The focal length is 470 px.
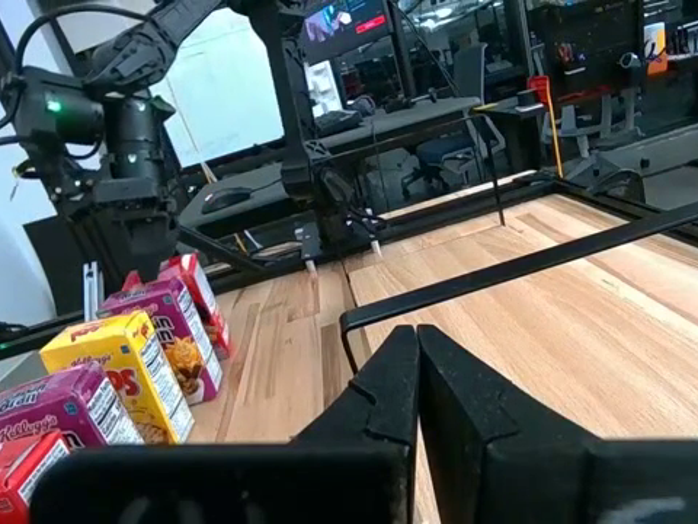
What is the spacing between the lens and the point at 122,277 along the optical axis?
2.516 ft

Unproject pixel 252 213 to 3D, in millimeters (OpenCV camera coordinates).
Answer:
(-223, -113, 1116)

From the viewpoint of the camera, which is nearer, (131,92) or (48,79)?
(48,79)

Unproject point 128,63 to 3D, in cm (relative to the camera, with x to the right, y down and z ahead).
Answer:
(-22.7, -20.5, 49.9)

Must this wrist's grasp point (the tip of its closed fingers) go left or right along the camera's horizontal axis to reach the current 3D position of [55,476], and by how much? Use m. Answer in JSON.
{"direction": "left", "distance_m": 0.039}

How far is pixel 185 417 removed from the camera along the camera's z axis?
431 millimetres

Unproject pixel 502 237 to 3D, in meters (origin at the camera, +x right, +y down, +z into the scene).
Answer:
(0.214, -0.033, 0.647)

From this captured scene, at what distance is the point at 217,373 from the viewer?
1.624 ft

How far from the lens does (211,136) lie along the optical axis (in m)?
2.213

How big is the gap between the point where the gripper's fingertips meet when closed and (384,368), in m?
0.030

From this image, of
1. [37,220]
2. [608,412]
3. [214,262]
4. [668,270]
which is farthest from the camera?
[37,220]

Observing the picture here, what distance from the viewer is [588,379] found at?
345 mm

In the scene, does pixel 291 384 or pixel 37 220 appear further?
pixel 37 220

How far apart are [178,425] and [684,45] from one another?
3329mm

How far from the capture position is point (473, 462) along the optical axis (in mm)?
63

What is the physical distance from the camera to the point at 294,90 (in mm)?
673

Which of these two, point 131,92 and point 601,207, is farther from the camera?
point 601,207

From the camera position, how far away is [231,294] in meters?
0.752

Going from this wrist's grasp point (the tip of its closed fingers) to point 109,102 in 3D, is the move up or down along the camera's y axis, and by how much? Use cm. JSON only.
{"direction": "up", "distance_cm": 18.5}

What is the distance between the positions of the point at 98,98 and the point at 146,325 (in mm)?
252

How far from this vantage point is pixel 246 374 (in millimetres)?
504

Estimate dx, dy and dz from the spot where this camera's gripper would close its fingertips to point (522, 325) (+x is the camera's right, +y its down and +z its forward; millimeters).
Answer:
(147, 41, 327)

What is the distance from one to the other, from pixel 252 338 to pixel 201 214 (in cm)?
63.5

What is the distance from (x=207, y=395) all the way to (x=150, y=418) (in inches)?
3.28

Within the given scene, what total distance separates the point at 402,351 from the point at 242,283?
709 mm

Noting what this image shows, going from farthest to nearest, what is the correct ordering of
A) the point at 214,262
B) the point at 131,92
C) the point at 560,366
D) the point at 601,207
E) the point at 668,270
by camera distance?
1. the point at 214,262
2. the point at 601,207
3. the point at 131,92
4. the point at 668,270
5. the point at 560,366

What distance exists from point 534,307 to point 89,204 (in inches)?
17.80
